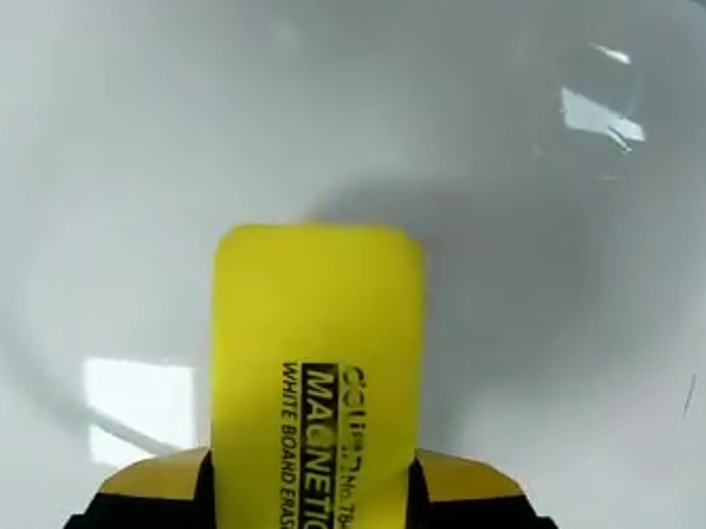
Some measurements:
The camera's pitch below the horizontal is 86°.
